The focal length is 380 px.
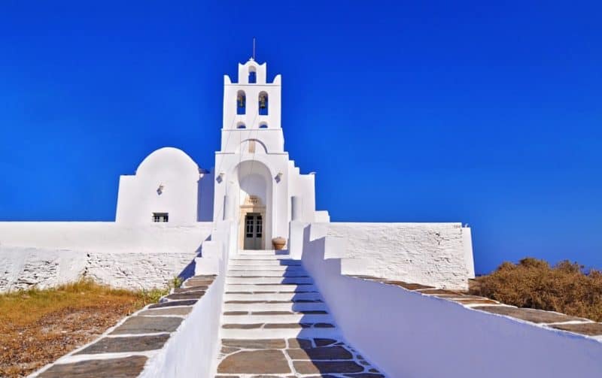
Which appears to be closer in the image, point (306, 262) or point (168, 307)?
point (168, 307)

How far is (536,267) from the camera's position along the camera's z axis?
1198 centimetres

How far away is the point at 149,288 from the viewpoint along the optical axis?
431 inches

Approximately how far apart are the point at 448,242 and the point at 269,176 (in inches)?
281

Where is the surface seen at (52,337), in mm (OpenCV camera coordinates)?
(-3708, 2210, 5699)

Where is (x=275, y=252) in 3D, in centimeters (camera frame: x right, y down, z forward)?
(-74, 189, 1127)

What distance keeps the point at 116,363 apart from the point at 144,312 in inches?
47.2

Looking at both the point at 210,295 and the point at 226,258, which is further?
the point at 226,258

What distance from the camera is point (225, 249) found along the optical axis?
7.97m

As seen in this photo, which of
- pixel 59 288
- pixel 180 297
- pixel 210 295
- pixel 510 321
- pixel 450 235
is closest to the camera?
pixel 510 321

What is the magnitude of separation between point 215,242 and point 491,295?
6.39 metres

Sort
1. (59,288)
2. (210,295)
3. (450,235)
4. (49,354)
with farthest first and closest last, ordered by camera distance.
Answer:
(450,235), (59,288), (49,354), (210,295)

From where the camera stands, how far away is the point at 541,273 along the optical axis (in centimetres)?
882

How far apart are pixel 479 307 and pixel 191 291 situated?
8.91 ft

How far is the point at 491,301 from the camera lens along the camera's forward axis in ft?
8.63

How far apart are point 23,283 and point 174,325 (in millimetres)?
9496

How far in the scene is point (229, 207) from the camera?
14.2 meters

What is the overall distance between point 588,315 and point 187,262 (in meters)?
9.44

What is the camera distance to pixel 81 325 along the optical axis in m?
6.40

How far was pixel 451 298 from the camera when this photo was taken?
2.70 m

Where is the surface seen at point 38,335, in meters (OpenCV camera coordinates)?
(-3.98, 2.23, 5.81)

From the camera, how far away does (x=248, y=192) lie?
51.7 feet

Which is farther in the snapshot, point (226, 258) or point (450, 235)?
point (450, 235)
